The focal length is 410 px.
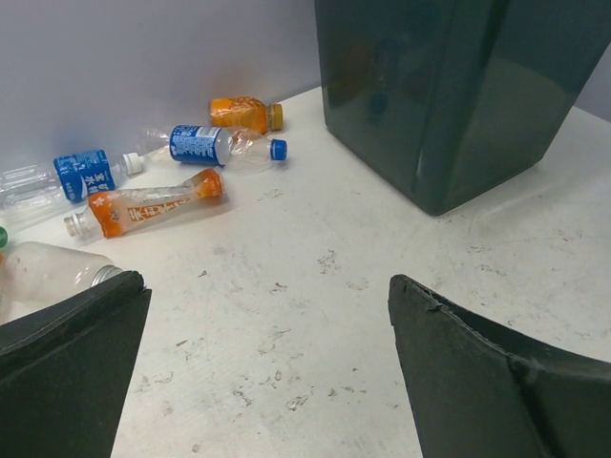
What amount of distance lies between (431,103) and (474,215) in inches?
7.19

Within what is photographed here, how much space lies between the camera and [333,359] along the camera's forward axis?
0.420 meters

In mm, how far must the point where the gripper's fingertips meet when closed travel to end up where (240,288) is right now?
343

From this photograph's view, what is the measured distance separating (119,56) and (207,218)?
25.2 centimetres

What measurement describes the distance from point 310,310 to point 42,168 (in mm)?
427

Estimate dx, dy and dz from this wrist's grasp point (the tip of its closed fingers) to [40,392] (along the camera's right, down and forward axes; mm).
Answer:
(-40, 15, -68)

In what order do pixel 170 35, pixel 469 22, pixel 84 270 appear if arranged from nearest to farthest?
pixel 469 22, pixel 84 270, pixel 170 35

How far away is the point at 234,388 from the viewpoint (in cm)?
40.2

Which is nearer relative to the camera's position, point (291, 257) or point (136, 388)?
point (136, 388)

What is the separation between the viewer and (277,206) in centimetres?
57.0

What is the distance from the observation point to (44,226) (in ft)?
1.835

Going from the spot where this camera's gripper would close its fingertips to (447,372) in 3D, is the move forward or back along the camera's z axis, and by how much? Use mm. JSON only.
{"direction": "back", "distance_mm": 51}

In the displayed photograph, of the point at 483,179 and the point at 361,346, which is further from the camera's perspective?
the point at 483,179

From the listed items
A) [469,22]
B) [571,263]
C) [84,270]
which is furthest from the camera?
[571,263]

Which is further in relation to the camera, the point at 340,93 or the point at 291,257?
the point at 340,93

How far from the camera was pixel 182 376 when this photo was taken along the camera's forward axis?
411 mm

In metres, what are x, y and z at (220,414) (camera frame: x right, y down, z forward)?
(-0.081, 0.177, 0.385)

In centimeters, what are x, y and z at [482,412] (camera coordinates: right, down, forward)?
(3.4, 3.5, 8.0)

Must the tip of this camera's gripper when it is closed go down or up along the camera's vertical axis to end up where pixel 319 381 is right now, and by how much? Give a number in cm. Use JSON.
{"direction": "down", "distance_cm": 13.1}

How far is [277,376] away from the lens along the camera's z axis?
0.410 meters

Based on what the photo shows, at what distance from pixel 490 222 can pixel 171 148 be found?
45.2cm

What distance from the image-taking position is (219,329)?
0.446 m

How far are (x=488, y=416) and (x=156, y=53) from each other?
0.624 meters

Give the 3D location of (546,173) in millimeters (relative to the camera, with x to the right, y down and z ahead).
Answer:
(334, -77, 592)

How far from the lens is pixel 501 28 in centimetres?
35.1

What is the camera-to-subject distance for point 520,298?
461 mm

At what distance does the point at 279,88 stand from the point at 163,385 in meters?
0.534
